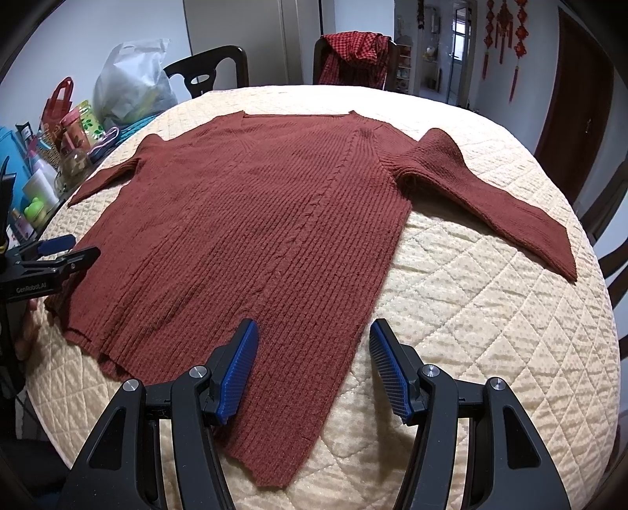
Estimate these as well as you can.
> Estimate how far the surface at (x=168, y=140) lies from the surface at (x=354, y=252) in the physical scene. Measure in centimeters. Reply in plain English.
Taking depth into account, the surface at (x=354, y=252) and the surface at (x=168, y=140) are 39.4 centimeters apart.
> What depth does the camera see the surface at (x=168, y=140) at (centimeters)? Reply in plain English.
Along the camera's viewing axis, the surface at (x=168, y=140) is 33.2 centimeters out.
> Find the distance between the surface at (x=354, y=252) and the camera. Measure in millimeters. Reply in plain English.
From where the picture was taken, the surface at (x=354, y=252) is about 152 millimeters away.
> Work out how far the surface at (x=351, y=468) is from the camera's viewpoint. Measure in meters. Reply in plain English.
In camera coordinates, the surface at (x=351, y=468) has a depth of 0.079 meters.
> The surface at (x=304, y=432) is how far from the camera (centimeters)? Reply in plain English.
From where the picture was taken, the surface at (x=304, y=432) is about 9.0 centimeters away.
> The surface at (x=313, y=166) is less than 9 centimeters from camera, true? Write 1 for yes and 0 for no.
0
